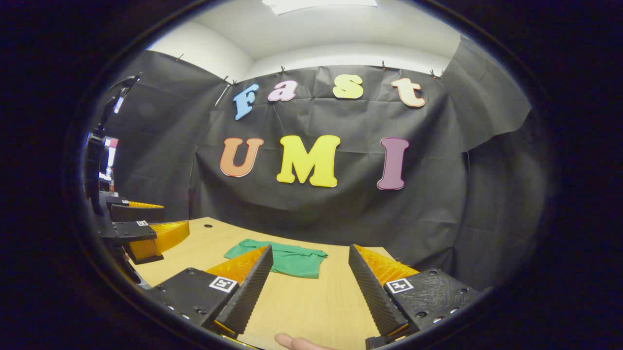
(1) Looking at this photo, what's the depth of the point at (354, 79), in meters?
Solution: ~0.828 m
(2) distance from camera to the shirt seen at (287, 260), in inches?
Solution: ~21.9 in
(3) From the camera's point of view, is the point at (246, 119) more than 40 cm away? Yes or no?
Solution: Yes
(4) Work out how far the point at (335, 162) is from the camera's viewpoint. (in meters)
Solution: ~0.824 m
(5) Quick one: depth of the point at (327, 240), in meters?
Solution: ~0.827 m
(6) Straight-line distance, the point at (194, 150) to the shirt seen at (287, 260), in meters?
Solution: ~1.113 m
